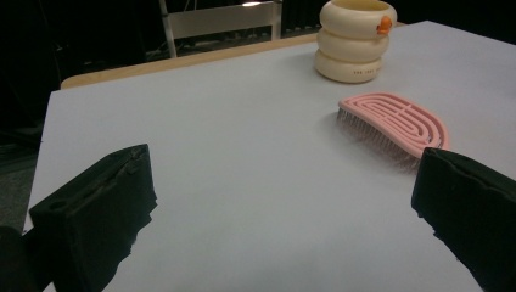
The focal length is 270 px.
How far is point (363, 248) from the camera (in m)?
0.195
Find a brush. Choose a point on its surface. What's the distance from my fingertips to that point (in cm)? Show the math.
Where the fingertips would meet: pixel (280, 163), depth: about 11.4 cm
Brush: pixel (380, 117), depth: about 26.5 cm
Ahead = object depth - fingertip depth = 26.5 - 11.4 = 15.1 cm
Right of the fingertips: about 11.3 cm
Down from the fingertips: about -3.7 cm
Straight-line distance = sqrt(ahead^2 + right^2 + down^2) = sqrt(15.1^2 + 11.3^2 + (-3.7)^2) = 19.2 cm
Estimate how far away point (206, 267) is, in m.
0.185
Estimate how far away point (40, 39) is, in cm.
102.6
